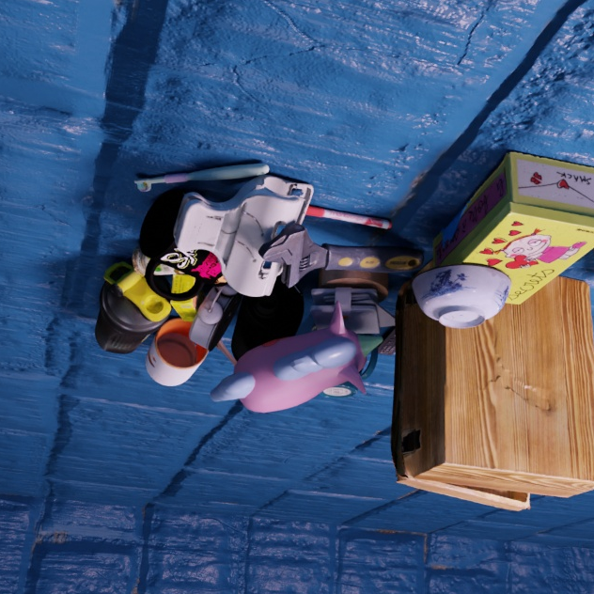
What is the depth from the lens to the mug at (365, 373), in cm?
131.0
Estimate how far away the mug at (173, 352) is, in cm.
134.4
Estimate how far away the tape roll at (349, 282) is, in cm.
115.1
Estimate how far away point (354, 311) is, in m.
1.137
